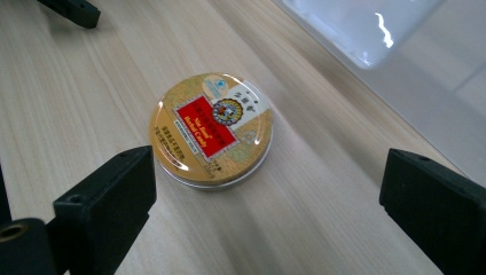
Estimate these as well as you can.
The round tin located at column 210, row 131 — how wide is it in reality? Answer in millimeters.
70 mm.
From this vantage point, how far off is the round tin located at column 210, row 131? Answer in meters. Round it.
0.14 m.
